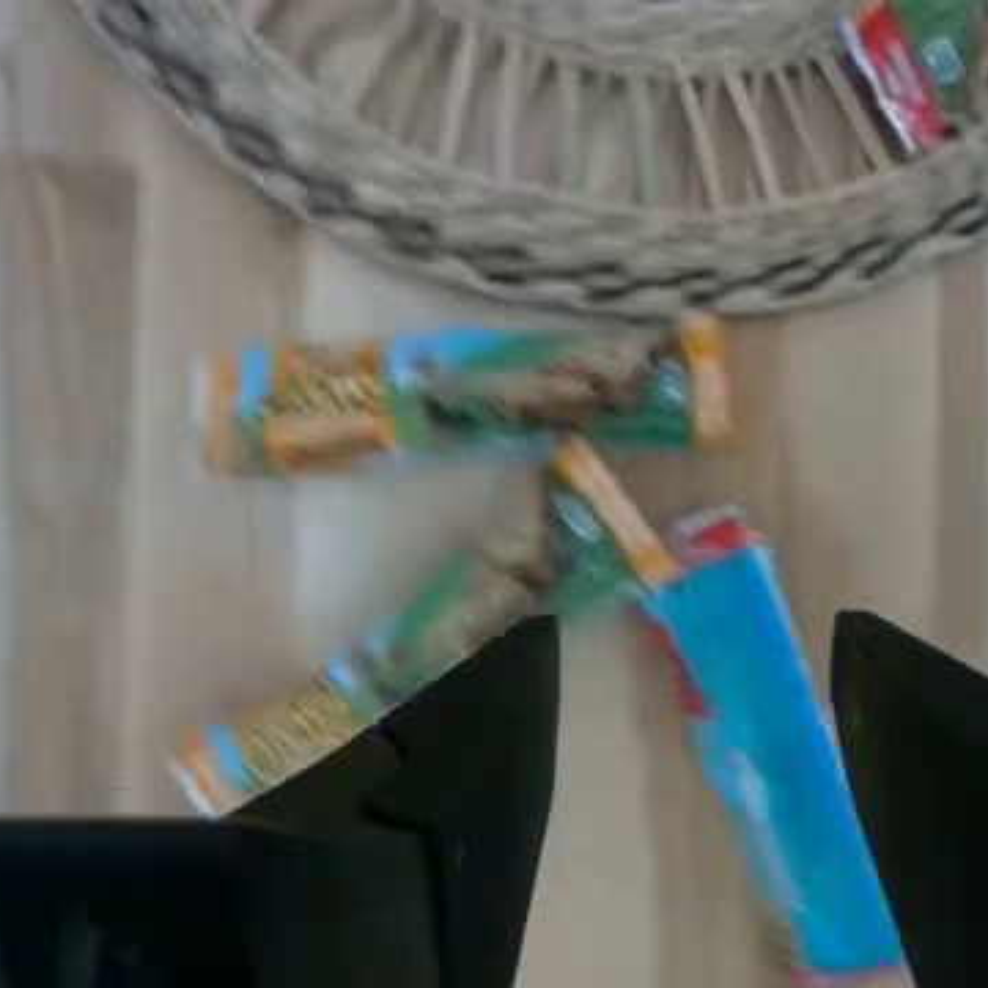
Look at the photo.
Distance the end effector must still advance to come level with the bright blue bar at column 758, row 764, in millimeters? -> 103
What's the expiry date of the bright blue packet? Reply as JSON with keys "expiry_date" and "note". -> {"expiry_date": null, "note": "can't tell from the photo"}
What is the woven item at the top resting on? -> a light wood-look surface
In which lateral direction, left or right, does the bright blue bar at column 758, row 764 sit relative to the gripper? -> right
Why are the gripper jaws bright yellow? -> They're not, they're black.
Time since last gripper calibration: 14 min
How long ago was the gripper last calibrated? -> 14 min ago
